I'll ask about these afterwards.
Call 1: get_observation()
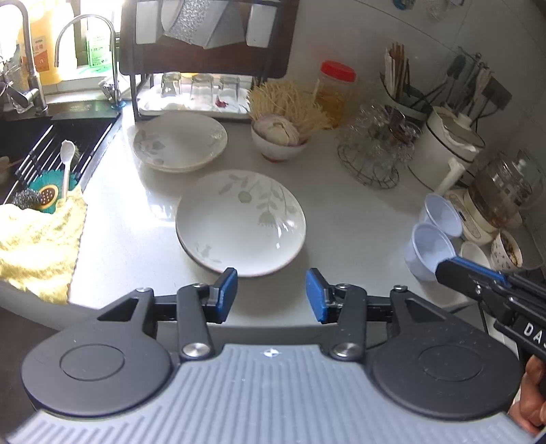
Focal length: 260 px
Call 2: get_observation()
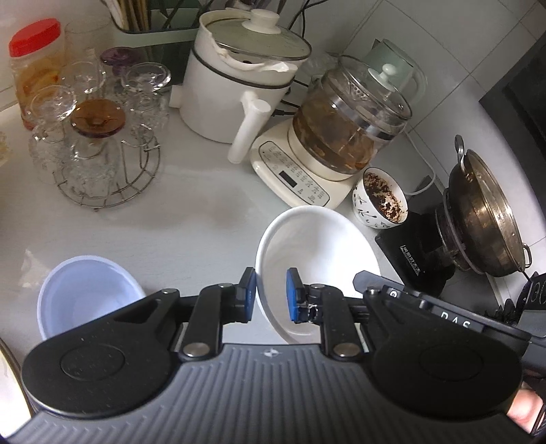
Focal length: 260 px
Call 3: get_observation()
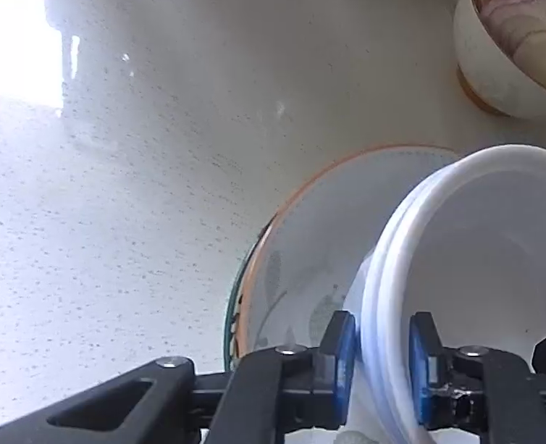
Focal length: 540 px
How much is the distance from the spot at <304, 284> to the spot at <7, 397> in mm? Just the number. 134
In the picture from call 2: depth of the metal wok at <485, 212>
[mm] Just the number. 379
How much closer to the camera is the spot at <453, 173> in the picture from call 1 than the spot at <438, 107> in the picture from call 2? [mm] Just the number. 177
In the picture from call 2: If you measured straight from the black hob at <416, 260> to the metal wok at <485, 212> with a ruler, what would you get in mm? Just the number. 183
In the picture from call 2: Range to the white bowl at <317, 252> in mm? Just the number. 206
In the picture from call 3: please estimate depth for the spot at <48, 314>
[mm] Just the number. 216
